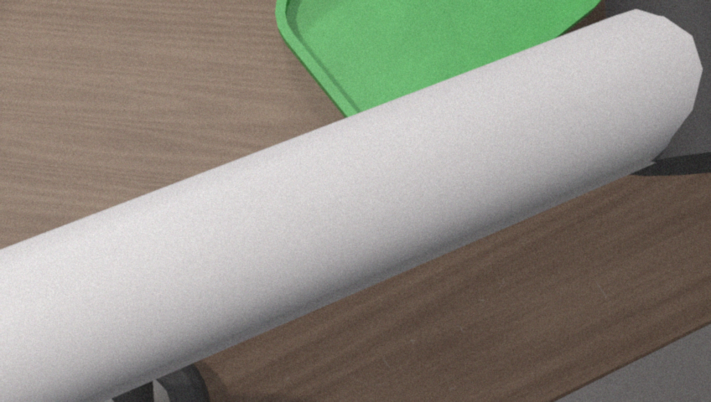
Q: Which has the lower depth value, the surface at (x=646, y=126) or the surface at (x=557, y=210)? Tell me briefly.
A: the surface at (x=646, y=126)
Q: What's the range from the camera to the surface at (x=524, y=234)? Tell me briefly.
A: Approximately 819 millimetres.
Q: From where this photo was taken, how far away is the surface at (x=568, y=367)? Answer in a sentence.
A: Its depth is about 811 millimetres.
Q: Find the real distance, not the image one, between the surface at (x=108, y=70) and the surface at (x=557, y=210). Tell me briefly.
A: ~256 millimetres
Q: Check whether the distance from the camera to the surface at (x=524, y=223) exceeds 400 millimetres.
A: yes
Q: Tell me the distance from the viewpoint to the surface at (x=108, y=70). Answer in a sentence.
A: The depth is 826 millimetres.
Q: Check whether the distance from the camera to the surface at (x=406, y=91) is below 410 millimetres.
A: no
